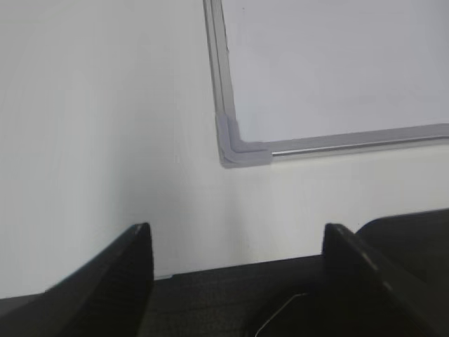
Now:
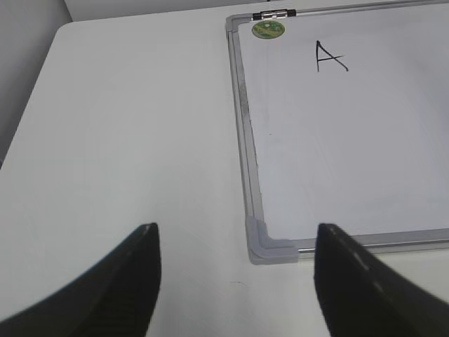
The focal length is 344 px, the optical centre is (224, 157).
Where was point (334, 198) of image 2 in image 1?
[315, 92]
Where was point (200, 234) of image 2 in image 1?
[166, 137]
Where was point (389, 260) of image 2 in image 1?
[365, 159]
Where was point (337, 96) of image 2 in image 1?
out of view
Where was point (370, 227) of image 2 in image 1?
[350, 124]
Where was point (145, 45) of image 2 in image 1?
out of view
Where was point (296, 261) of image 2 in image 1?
[269, 163]
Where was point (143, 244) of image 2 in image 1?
on the gripper
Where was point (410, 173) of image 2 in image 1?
[399, 62]
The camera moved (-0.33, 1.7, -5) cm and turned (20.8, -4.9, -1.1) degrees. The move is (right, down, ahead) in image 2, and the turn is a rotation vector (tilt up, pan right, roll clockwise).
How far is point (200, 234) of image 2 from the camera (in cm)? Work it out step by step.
Match in image 1: (166, 137)
Lens distortion: small
With the camera's turn undone = (166, 137) rotated by (-20.8, 4.9, 1.1) degrees = (193, 264)
Shift in y = 264 - 234 = 30 px
Pixels from centre = 264 - 157 = 107 px
Depth = (focal length * move down - pixels from centre * move ahead) / shift = (344 * 1.7 - 107 * (-5)) / 30 = (584.8 - (-535)) / 30 = 1119.8 / 30 = 37.3 cm
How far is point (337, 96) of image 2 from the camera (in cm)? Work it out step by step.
Match in image 1: out of view, so can't triangulate
Depth ~ 48.2 cm
